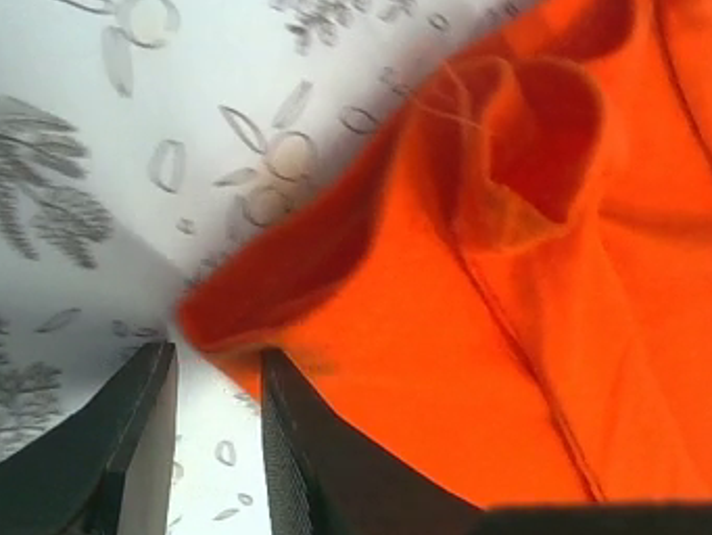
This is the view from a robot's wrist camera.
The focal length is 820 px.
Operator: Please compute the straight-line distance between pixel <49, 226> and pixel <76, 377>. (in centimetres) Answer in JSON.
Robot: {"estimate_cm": 3.1}
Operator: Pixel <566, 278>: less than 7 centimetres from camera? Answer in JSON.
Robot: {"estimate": false}
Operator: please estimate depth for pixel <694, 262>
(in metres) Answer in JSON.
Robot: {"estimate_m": 0.221}
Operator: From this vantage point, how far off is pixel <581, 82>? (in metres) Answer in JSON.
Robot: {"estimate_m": 0.153}
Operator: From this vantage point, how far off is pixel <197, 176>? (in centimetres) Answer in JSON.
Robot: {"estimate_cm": 13.2}
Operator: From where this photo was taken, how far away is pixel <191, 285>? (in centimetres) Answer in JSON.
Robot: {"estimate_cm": 14.3}
